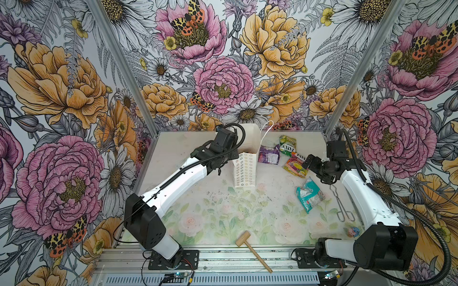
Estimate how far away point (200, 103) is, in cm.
110.0
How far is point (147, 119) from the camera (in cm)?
116.0
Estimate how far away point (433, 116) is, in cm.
61.7
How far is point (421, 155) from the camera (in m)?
0.657
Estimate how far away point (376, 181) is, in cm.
86.2
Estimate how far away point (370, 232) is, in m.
0.418
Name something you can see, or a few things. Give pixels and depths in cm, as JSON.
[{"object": "teal white snack packet", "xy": [310, 195], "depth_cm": 89.2}, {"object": "wooden mallet", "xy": [242, 239], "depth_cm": 78.7}]
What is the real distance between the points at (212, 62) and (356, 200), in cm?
84.2
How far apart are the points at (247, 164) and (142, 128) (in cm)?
72.1
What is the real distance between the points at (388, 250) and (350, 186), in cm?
16.6
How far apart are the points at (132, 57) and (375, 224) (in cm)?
114.4
